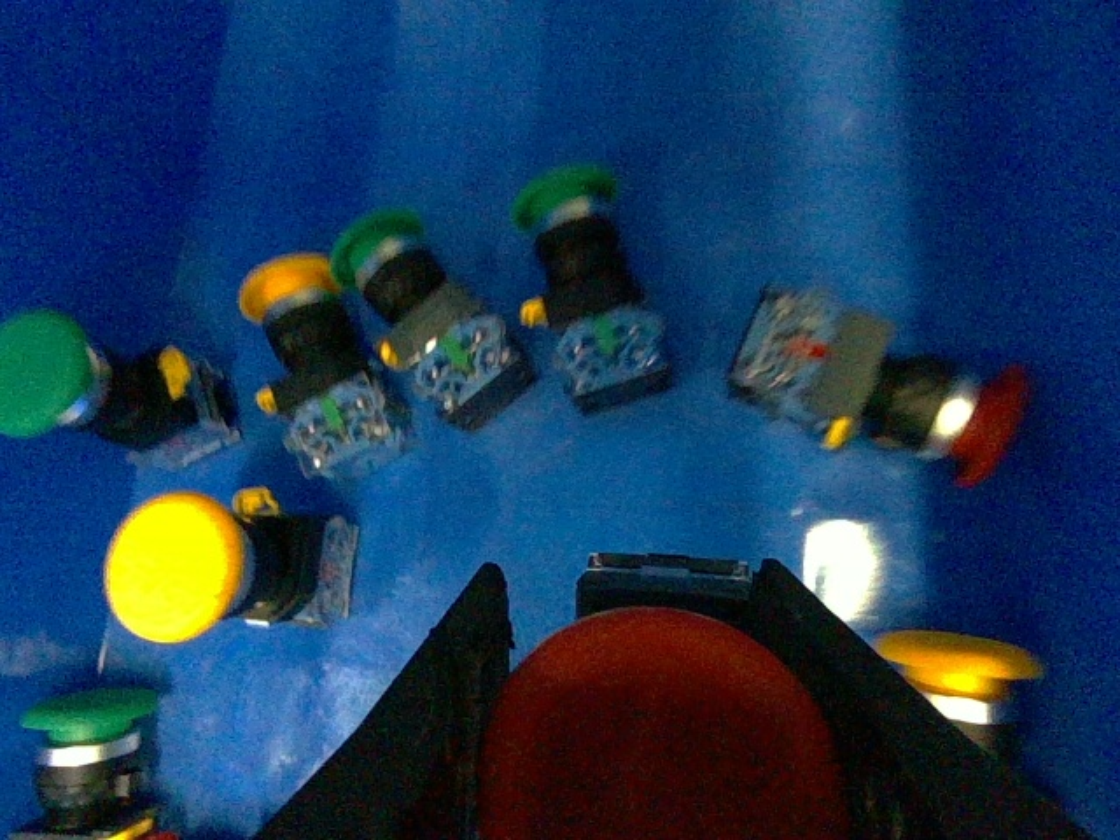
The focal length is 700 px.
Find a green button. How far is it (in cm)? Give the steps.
Position in the image: (44, 349)
Edge pixels: (46, 310), (46, 431)
Apparent span = 431 - 310 = 121 px
True span ≈ 3.5 cm
Depth = focal length · true span / apparent span = 700 · 3.5 / 121 = 20.2 cm
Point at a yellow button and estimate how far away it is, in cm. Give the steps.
Position in the image: (177, 552)
Edge pixels: (121, 621), (230, 512)
Apparent span = √((230 - 121)² + (621 - 512)²) = 154 px
True span ≈ 3.8 cm
Depth = focal length · true span / apparent span = 700 · 3.8 / 154 = 17.3 cm
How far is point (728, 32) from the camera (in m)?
0.262
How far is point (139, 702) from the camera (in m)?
0.231
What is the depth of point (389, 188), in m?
0.278
